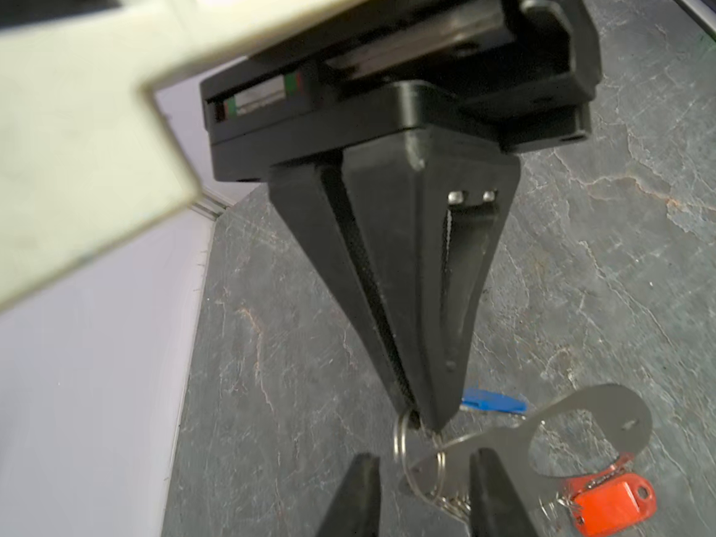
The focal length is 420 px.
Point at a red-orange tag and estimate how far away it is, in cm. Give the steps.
Location: (608, 508)
Edge pixels: (574, 522), (652, 488)
Apparent span = √((652 - 574)² + (522 - 488)²) = 85 px
True span ≈ 5.0 cm
Distance from the camera = focal length × true span / apparent span = 420 × 5.0 / 85 = 24.7 cm
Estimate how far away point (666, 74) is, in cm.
34.8
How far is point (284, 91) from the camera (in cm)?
10.2
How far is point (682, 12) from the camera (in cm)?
36.3
